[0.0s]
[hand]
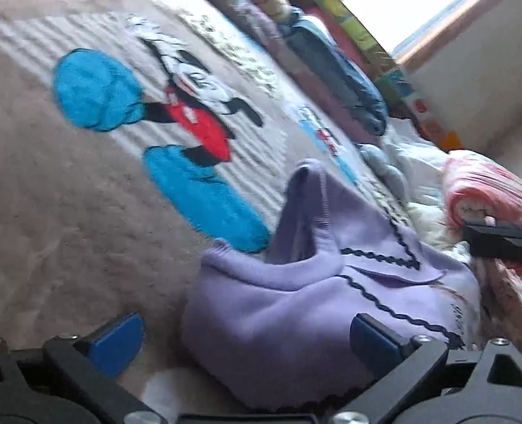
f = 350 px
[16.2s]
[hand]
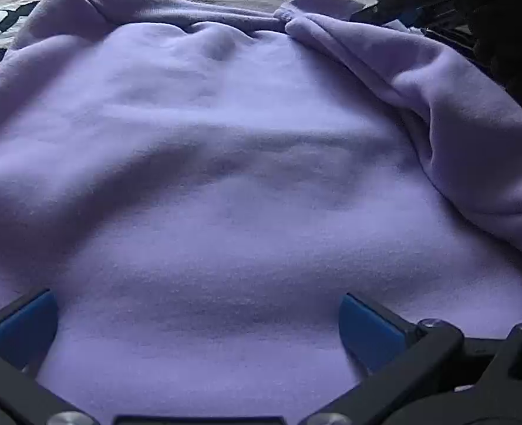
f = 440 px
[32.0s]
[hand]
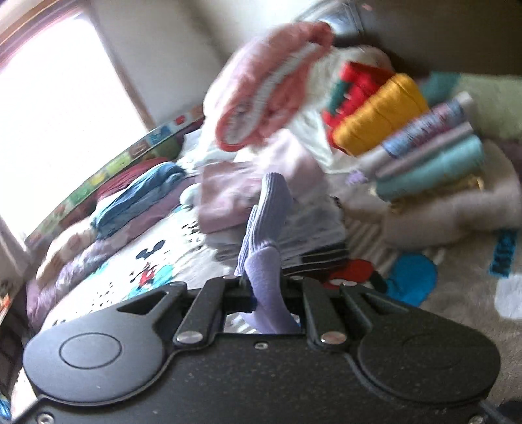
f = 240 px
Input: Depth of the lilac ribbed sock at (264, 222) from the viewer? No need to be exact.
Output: 12 cm.
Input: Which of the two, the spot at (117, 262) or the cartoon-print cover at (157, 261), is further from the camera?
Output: That's the spot at (117, 262).
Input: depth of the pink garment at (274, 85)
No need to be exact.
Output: Around 72 cm.
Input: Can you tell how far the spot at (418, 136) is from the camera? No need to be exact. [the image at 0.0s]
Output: Estimated at 160 cm.
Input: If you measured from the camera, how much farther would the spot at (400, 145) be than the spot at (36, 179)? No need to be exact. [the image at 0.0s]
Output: Depth difference is 128 cm.
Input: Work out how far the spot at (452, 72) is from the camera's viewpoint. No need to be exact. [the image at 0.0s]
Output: About 160 cm.
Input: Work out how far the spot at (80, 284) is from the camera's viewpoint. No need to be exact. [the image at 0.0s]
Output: The spot at (80, 284) sits about 12 cm away.
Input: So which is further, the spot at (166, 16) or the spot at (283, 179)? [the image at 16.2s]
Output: It would be the spot at (166, 16).
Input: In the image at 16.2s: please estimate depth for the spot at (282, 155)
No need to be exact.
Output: The camera is 21 cm from the spot at (282, 155).
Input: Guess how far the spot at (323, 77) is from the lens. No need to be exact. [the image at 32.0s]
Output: Approximately 64 cm.
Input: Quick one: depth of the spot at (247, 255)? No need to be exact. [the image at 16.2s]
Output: Estimated at 16 cm.
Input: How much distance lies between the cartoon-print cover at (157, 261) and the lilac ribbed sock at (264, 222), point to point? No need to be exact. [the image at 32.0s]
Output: They're about 70 cm apart.
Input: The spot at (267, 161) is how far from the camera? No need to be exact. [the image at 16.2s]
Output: I'd say 20 cm.
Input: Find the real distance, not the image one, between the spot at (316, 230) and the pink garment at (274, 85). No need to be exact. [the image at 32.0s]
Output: It's about 57 cm.
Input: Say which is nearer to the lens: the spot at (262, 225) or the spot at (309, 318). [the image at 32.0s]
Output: I'd say the spot at (309, 318).
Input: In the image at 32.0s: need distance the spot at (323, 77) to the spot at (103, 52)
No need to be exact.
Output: I'd say 157 cm.
